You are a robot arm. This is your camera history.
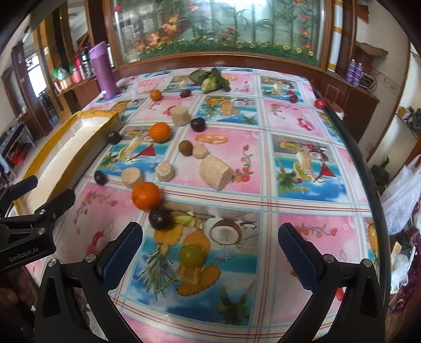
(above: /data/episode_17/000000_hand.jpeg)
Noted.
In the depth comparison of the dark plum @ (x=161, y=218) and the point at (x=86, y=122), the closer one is the dark plum @ (x=161, y=218).
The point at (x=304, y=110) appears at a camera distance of 12.8 inches.
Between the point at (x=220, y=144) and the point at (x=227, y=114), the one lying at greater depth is the point at (x=227, y=114).
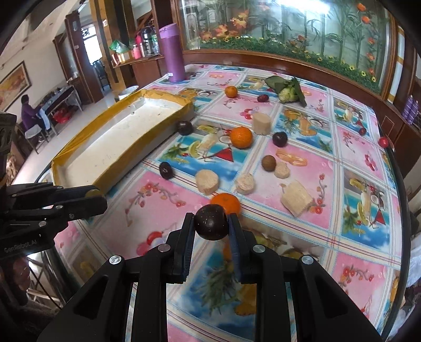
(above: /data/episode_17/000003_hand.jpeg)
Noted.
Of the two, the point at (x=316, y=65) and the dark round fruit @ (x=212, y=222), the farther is the point at (x=316, y=65).
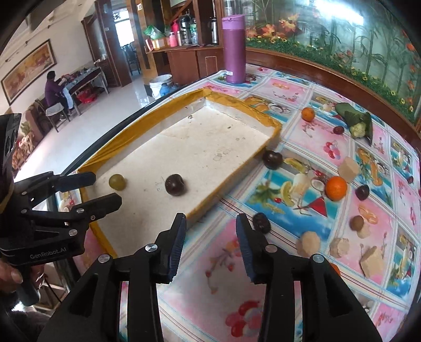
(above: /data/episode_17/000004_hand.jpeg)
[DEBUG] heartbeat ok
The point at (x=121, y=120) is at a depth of 73.7 inches.
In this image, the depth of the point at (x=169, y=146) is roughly 10.5 inches.
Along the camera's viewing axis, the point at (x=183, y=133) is 11.2 inches out.
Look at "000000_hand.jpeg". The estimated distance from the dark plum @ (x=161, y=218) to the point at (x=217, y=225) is 2.4 inches.
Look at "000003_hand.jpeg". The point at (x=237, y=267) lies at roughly 2.8 inches from the camera.
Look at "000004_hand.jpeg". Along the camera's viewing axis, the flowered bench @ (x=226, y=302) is 5.0 inches out.
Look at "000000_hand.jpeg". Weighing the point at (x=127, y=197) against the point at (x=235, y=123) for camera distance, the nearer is the point at (x=127, y=197).
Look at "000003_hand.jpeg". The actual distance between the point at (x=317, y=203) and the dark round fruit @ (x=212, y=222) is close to 6.2 inches.
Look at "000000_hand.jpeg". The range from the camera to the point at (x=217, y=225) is 6.7 inches.
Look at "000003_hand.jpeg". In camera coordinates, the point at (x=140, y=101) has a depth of 14.4 inches.
